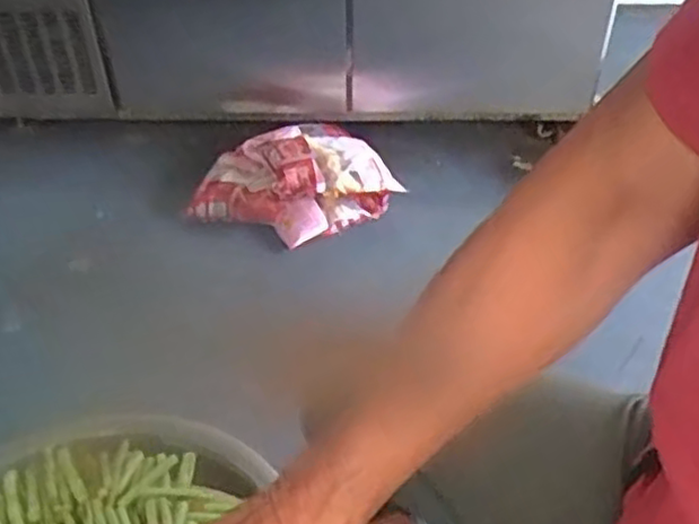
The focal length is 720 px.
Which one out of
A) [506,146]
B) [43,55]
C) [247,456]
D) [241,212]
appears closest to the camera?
[247,456]

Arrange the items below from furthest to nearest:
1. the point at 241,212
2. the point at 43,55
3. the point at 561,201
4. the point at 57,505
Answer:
the point at 43,55, the point at 241,212, the point at 57,505, the point at 561,201

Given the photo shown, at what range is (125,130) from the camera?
1723 millimetres

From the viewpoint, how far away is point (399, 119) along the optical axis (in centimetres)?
169.3

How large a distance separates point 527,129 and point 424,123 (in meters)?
0.243

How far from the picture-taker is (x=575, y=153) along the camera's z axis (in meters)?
0.309

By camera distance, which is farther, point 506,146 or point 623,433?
point 506,146

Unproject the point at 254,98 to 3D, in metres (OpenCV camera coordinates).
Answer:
(-0.256, -0.440, 1.949)

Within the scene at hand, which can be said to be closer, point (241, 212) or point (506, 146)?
point (241, 212)

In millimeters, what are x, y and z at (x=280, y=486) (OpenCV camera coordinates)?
(-33, 106, 341)

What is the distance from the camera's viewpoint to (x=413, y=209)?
157.9 cm

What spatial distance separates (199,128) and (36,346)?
2.331 feet

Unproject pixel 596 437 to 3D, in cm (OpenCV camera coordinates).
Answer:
(17.0, 12.1, 49.5)

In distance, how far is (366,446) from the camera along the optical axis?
32.6 centimetres

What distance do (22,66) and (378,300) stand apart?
1295 mm

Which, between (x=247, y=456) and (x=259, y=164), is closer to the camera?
(x=247, y=456)

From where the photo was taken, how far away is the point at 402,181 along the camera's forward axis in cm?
152.1

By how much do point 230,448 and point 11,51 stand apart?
1598mm

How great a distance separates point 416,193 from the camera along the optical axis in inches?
61.12

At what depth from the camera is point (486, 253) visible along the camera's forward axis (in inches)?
13.04

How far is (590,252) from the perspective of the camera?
325 millimetres

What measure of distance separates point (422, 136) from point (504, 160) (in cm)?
20.5

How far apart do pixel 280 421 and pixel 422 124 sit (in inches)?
33.22
